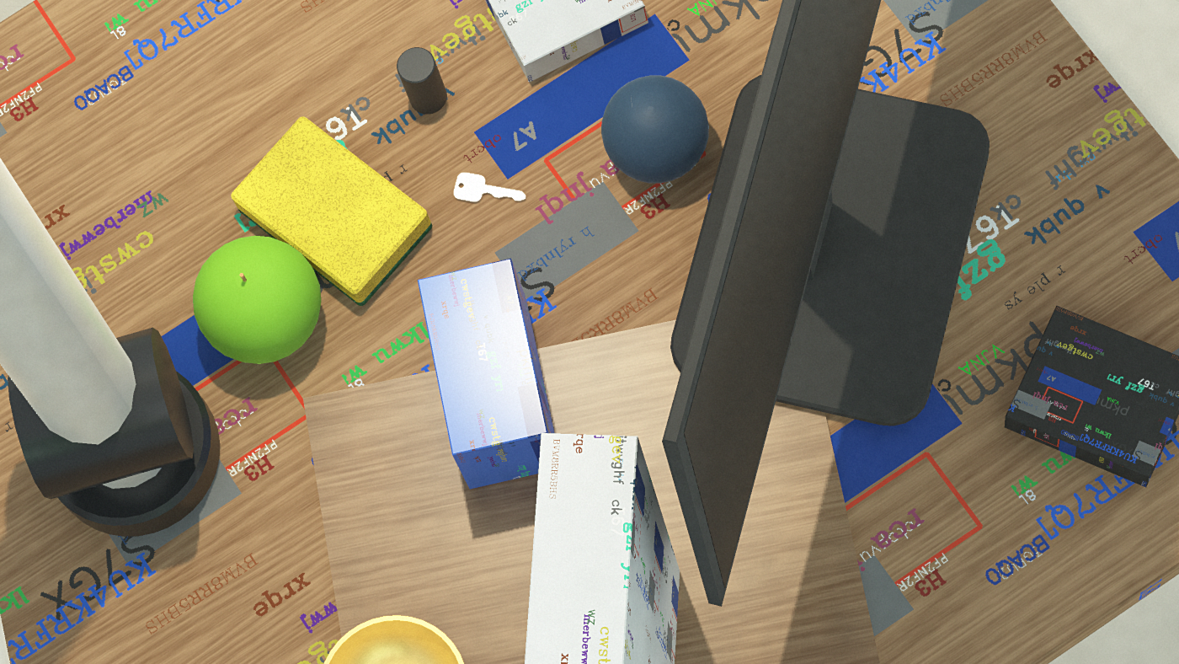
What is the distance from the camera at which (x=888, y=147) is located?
206.3cm

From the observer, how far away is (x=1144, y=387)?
1.980 metres

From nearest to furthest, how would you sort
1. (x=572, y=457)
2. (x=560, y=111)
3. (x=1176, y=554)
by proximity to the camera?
(x=572, y=457) → (x=1176, y=554) → (x=560, y=111)

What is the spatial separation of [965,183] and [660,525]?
0.348 m

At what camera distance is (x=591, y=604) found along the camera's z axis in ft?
5.542

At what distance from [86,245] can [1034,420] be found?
64.1 centimetres

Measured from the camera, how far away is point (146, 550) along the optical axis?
2042mm

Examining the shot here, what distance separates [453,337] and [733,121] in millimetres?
251

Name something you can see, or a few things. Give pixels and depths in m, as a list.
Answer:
- key (480, 188): 2.095 m
- ball (654, 129): 2.025 m

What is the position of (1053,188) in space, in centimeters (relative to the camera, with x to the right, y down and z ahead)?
(30.3, -9.4, 205.6)

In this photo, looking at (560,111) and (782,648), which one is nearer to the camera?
(782,648)

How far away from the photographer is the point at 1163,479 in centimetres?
198.6

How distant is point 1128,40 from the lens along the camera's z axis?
2.929 metres

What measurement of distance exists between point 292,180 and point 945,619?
1.692 feet

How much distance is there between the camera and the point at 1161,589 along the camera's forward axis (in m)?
2.761

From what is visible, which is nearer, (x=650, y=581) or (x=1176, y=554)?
(x=650, y=581)

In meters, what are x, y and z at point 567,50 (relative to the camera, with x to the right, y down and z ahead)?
(-0.015, -0.188, 2.101)

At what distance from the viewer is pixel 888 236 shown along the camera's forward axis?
80.47 inches
